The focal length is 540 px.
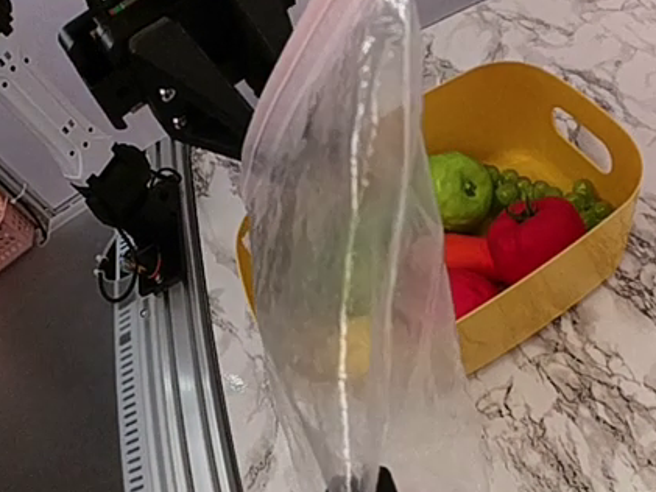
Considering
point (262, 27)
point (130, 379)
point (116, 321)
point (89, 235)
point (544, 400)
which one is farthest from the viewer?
point (89, 235)

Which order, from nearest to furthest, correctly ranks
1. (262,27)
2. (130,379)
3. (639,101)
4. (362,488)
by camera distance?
(362,488) → (262,27) → (639,101) → (130,379)

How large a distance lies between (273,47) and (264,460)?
1.242ft

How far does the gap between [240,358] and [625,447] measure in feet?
1.193

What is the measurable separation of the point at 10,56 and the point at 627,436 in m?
0.649

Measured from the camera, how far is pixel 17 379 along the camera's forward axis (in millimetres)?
659

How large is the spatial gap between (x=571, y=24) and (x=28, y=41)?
2.498 ft

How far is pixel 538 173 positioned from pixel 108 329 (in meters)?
0.534

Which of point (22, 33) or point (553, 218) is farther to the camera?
point (22, 33)

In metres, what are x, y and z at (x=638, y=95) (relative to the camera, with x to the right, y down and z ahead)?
(0.342, -0.164, 0.509)

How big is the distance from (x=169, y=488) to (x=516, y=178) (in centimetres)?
44.0

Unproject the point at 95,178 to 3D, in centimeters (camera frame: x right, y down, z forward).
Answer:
(-26.1, -7.4, 56.4)

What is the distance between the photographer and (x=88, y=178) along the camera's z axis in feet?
1.825

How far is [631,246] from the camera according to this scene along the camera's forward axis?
0.423m

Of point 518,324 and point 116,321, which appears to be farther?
point 116,321

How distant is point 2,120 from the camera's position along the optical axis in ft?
2.378

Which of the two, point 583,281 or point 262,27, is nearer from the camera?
point 262,27

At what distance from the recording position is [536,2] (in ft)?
2.199

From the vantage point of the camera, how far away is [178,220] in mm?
691

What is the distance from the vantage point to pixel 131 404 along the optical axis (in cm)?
55.1

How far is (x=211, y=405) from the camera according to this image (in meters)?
0.512

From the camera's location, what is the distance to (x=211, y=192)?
710 mm

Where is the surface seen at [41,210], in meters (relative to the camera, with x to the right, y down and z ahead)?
(-0.495, -0.056, 0.838)
